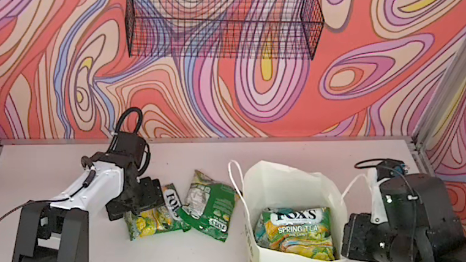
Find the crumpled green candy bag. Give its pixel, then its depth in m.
(209, 208), 1.045 m
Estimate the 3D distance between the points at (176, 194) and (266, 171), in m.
0.311
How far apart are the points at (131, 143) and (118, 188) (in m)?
0.132
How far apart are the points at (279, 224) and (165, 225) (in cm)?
30.8
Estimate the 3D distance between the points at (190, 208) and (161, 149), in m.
0.266
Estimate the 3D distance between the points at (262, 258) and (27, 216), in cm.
37.6
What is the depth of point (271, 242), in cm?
81.7
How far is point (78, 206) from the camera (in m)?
0.642
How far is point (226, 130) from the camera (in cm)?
126.9
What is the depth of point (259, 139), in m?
1.279
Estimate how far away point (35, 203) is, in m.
0.631
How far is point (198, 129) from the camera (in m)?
1.264
